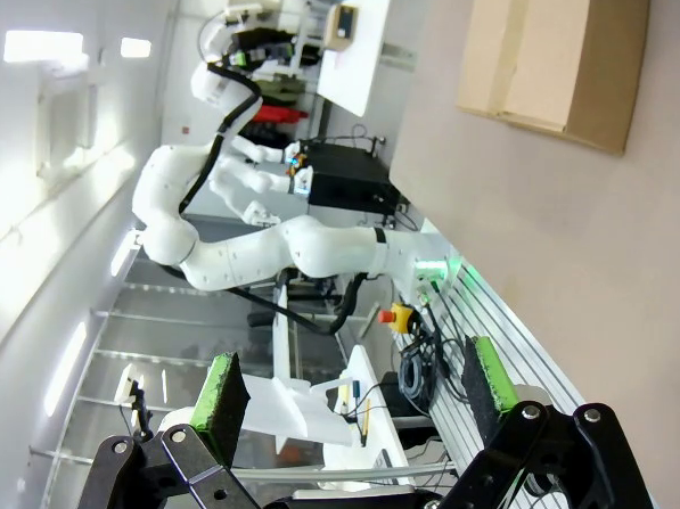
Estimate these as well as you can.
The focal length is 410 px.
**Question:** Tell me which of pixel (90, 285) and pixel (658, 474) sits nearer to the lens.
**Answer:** pixel (658, 474)

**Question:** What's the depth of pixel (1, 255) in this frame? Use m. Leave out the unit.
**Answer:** 1.85

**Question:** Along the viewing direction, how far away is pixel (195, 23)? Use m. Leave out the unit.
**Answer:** 4.86

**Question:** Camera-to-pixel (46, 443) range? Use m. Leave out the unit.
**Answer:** 2.37

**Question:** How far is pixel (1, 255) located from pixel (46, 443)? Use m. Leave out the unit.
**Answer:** 1.55

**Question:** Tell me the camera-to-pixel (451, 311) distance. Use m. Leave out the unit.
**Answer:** 0.93

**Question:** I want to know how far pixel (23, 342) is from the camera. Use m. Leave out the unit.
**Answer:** 2.19

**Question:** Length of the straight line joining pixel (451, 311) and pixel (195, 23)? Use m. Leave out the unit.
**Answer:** 5.60

